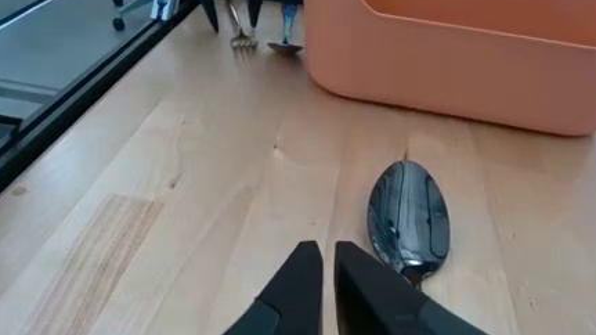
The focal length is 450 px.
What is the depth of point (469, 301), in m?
0.218
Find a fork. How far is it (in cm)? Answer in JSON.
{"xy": [244, 42], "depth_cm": 43.5}
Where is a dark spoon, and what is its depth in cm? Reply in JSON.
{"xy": [410, 223], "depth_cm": 23.4}
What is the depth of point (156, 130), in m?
0.313
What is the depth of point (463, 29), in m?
0.297
